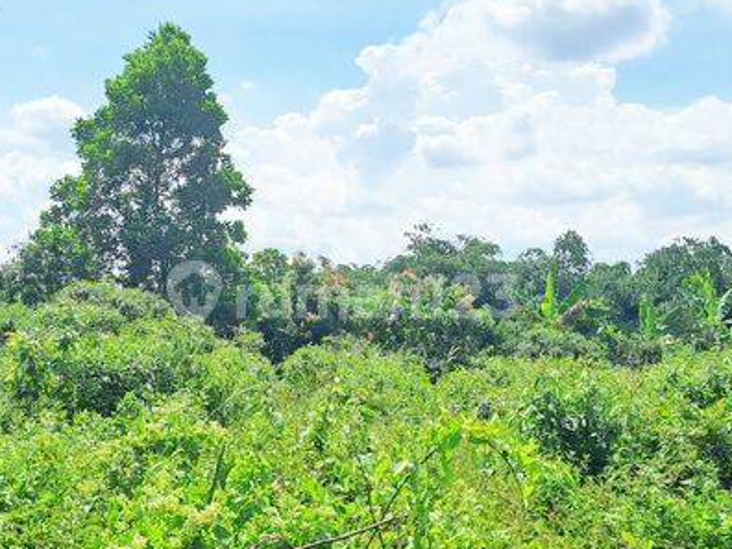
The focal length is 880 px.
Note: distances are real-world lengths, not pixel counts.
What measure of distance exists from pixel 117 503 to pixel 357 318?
598 inches

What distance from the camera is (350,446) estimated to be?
5.11 m

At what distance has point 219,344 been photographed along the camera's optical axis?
1381 cm

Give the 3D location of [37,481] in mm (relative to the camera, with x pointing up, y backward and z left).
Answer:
(-1131, -4743, 1793)

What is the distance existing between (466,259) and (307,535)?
2451cm

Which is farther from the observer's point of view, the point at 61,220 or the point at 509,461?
the point at 61,220

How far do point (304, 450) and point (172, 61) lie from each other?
19.7 meters

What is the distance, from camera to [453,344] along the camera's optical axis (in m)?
17.8

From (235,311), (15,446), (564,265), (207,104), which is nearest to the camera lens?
(15,446)

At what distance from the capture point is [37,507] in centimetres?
419

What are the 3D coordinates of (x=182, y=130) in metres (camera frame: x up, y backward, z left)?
(3.78, -23.10, 4.83)

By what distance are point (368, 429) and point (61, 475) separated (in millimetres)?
2092

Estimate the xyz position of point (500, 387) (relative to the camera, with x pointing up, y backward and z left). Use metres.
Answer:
(-1.40, -10.96, -1.66)

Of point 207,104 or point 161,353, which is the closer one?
point 161,353

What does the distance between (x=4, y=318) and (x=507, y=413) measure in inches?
346

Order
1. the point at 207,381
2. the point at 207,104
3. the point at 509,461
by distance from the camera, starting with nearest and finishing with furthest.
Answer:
the point at 509,461 < the point at 207,381 < the point at 207,104

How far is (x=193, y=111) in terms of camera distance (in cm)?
2306

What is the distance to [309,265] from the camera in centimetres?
2228

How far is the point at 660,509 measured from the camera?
5.41 meters

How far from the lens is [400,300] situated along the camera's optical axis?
18.5 meters

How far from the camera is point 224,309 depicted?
1956 cm

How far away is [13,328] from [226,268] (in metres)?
8.51
